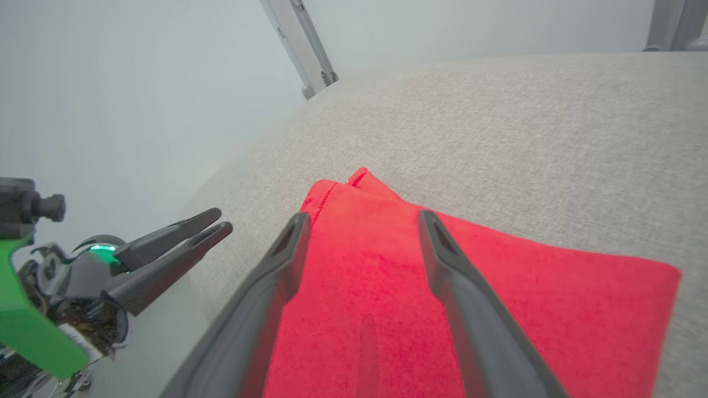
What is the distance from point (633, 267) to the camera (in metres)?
0.119

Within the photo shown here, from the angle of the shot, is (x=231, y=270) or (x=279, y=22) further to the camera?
(x=279, y=22)

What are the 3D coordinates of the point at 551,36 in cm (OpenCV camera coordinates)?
(41.3, -33.6, 55.4)

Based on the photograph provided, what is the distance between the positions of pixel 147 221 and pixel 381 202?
0.805m

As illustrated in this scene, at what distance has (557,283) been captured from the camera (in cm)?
12.8

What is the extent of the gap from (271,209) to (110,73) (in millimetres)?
677

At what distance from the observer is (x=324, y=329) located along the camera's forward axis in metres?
0.165

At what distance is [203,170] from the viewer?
2.647ft

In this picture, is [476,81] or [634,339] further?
[476,81]

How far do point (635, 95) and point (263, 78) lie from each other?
948mm

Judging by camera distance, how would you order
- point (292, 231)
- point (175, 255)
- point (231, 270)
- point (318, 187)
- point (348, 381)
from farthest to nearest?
point (231, 270) > point (318, 187) > point (175, 255) > point (348, 381) > point (292, 231)

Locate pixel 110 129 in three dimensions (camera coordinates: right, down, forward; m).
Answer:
(-0.610, -0.172, 0.667)

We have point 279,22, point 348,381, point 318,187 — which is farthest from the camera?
point 279,22

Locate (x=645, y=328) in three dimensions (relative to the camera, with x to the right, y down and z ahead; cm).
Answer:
(11.7, 5.3, 10.3)

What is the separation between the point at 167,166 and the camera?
2.519 feet

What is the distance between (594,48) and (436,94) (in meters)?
0.442

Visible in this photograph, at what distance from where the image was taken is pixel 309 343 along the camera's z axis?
164 millimetres

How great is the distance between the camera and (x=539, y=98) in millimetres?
250

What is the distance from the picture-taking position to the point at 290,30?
36.45 inches

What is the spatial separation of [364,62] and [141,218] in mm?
859

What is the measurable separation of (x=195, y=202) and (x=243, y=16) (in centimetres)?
68.3

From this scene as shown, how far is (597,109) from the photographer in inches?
8.31

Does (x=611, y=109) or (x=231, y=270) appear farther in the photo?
(x=231, y=270)
